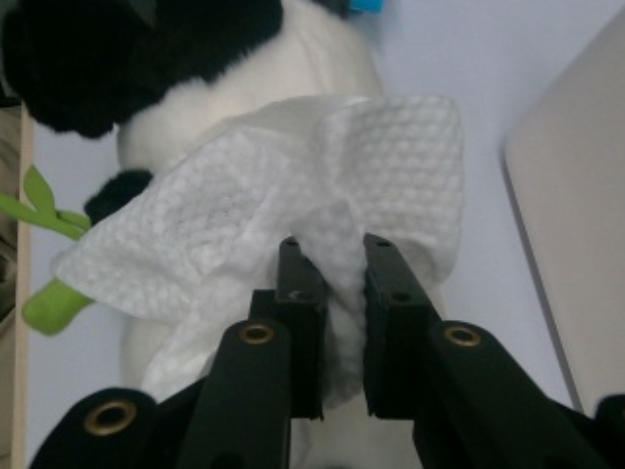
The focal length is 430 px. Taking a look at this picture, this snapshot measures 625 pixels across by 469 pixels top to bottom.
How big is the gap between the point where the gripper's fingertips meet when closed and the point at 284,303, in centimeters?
3.9

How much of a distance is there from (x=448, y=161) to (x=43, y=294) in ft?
0.696

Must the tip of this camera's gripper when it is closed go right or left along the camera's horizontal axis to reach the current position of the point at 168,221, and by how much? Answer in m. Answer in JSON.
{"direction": "left", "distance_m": 0.039}

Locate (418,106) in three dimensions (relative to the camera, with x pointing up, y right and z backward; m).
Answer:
(0.031, 0.026, -0.105)

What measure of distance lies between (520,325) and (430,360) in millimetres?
223

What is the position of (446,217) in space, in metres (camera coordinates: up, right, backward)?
(0.004, 0.035, -0.113)

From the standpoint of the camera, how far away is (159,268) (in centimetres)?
11.1

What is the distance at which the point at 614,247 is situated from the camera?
0.703 ft

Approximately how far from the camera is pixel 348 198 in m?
0.115

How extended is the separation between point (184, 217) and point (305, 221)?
3.2 cm

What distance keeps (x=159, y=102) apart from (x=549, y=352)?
0.251 metres

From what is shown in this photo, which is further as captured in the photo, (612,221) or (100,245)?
(612,221)

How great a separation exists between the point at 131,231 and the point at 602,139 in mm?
226

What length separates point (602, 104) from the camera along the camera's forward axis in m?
0.217

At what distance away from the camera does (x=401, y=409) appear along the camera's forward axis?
3.03 inches

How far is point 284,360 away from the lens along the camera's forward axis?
63 millimetres

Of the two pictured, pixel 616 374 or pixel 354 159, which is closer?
pixel 354 159

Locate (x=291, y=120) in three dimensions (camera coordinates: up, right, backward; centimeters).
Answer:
(3.2, -0.6, -11.8)

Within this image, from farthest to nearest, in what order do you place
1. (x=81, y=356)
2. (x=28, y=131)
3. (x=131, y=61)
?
(x=28, y=131) → (x=81, y=356) → (x=131, y=61)

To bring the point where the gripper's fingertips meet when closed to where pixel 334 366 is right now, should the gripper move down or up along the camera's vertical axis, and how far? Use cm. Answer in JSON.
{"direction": "down", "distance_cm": 2.1}

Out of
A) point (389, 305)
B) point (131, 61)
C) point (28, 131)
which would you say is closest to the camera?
point (389, 305)

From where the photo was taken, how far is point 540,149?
0.263 meters

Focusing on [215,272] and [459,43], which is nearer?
[215,272]

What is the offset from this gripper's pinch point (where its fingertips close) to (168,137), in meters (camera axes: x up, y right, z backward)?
(0.040, -0.052, -0.030)

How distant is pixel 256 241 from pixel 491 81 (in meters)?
0.299

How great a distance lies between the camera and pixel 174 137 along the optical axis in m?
0.142

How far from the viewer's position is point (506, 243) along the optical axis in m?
0.281
